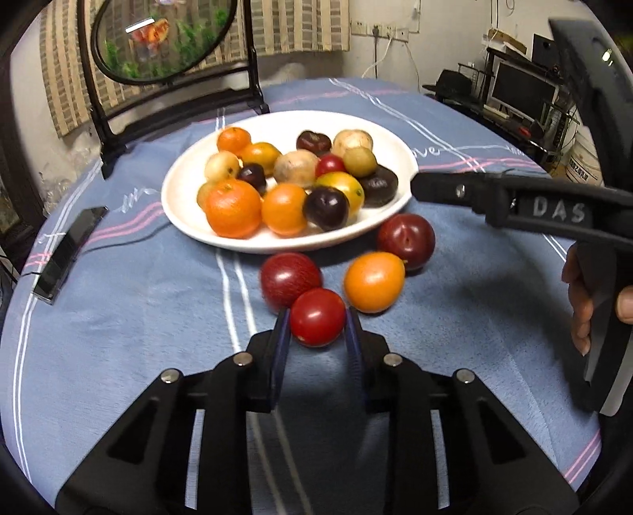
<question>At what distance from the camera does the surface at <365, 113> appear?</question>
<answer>It's roughly 368 millimeters from the lens.</answer>
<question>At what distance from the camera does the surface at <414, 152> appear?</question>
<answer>It's roughly 279 millimeters from the lens.</answer>
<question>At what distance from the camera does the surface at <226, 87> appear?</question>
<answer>It's roughly 851 millimeters from the lens.</answer>
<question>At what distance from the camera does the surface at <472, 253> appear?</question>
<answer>It's roughly 172 millimeters from the lens.</answer>
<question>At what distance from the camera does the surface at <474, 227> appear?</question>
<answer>It's roughly 191 millimeters from the lens.</answer>
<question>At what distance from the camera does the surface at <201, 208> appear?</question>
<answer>It's roughly 212 millimeters from the lens.</answer>
